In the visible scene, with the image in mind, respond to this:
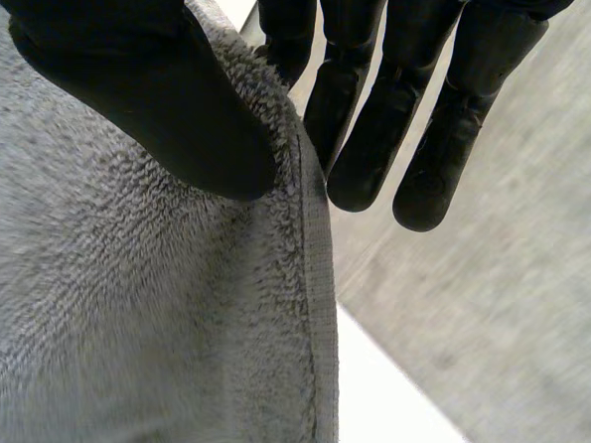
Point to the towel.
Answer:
(131,313)

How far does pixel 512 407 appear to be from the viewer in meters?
0.579

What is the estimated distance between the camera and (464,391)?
616 millimetres

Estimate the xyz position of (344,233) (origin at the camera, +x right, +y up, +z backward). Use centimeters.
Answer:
(9.3, -2.4, -74.8)

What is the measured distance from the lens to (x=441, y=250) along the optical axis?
2.115 ft

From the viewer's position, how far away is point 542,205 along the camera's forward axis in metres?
0.566

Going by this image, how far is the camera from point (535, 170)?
57.2 centimetres

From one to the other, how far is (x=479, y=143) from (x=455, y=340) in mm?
317

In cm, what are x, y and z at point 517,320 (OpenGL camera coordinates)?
(33.0, -14.7, -58.0)

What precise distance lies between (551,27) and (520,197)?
252 millimetres

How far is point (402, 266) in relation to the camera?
68.1cm

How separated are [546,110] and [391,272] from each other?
344 millimetres

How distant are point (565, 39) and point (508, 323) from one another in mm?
423

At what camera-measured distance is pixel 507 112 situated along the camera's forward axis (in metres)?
0.596

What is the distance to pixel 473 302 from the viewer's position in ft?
2.015
